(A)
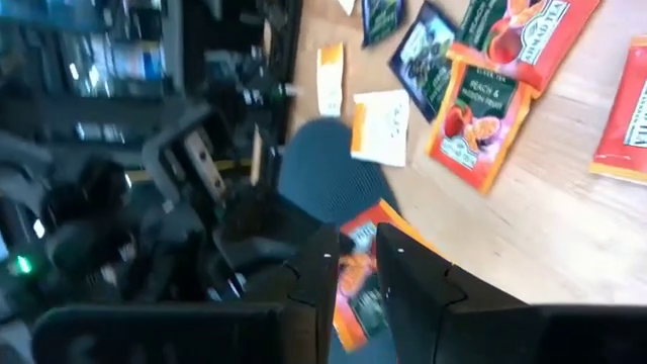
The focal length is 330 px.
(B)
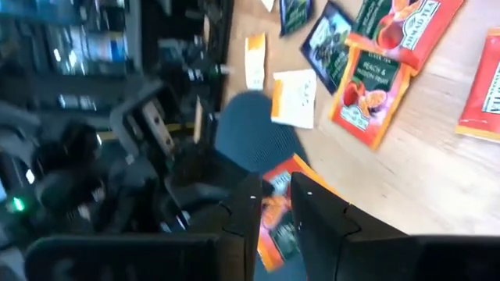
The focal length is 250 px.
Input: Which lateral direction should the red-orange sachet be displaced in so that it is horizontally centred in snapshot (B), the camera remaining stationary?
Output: left
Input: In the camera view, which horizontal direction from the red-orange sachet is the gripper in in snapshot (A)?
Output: left
